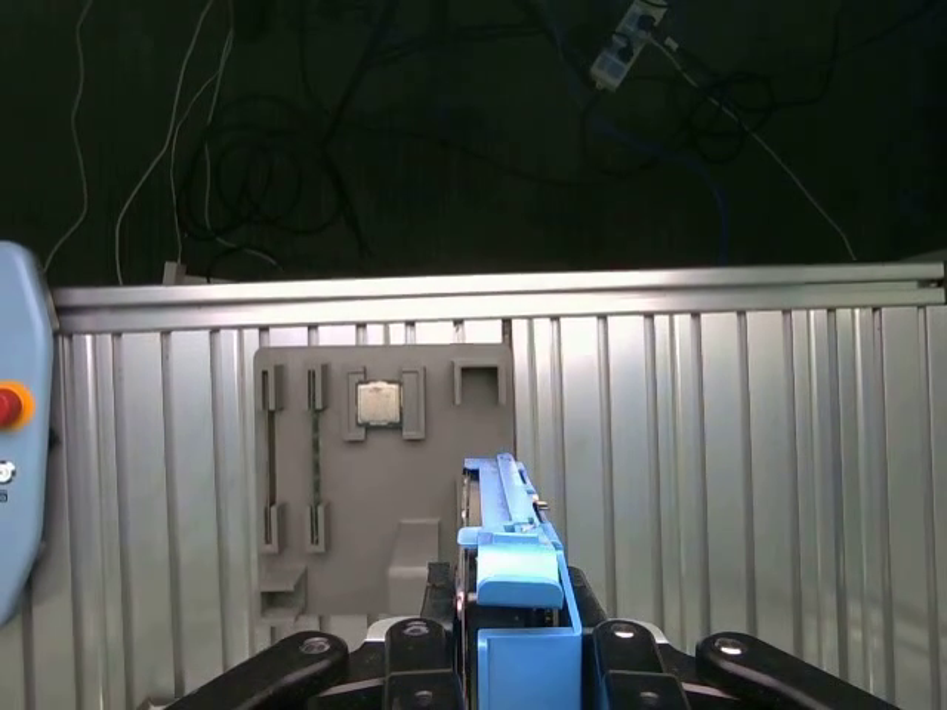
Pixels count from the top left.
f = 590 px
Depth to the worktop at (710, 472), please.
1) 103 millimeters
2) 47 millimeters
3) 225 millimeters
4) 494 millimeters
4
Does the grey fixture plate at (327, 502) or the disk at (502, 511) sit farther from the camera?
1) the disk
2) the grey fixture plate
2
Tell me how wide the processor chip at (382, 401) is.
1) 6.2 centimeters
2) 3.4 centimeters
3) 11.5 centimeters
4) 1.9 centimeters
2
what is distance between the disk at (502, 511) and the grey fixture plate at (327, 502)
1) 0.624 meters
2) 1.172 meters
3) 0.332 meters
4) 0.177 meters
3
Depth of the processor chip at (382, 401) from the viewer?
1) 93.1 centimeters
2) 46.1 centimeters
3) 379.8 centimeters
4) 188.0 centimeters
2
